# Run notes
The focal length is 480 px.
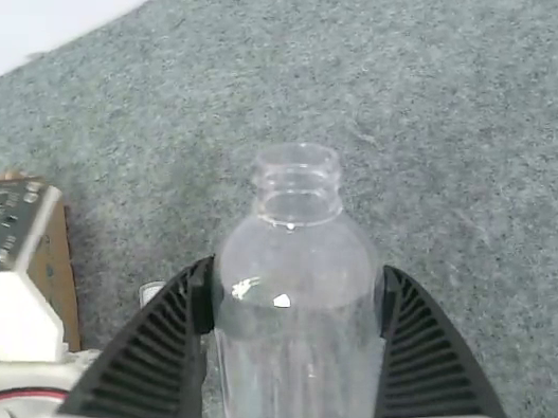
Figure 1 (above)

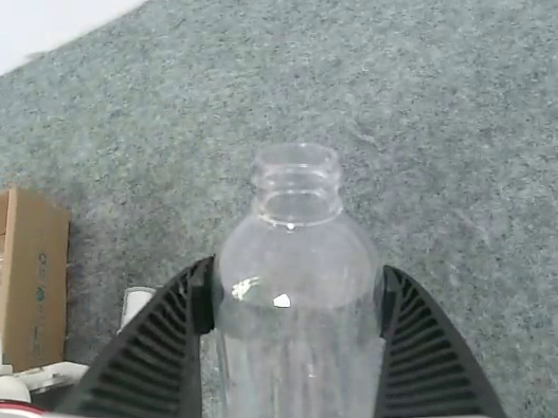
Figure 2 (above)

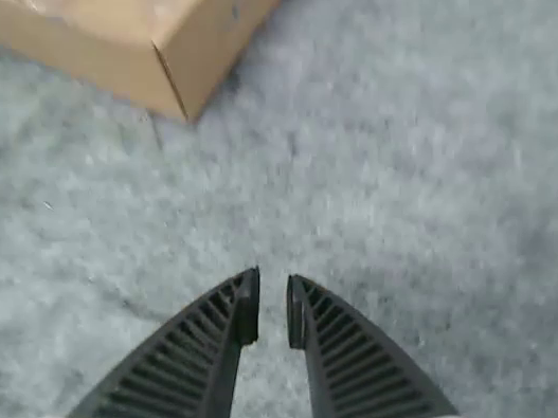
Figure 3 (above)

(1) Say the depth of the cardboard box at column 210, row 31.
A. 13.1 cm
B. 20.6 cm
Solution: B.
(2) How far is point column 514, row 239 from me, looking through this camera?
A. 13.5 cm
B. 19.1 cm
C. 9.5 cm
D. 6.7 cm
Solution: B.
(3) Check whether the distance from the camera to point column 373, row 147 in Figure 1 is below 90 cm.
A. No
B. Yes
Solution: B.
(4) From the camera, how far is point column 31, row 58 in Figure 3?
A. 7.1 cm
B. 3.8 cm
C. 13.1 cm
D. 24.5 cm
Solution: D.
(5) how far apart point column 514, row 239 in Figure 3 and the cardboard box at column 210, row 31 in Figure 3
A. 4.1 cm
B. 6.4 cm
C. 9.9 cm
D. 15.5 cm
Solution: D.
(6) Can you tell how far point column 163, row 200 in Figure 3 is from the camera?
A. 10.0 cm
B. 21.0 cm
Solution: B.
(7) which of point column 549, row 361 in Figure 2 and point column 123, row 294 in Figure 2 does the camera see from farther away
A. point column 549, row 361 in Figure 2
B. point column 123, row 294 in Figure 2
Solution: B.
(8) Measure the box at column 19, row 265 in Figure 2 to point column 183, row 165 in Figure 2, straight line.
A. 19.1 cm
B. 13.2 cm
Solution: B.
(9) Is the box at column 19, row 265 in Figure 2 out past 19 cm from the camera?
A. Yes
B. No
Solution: A.
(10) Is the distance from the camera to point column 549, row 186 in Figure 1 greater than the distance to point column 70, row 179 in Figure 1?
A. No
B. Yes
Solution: A.
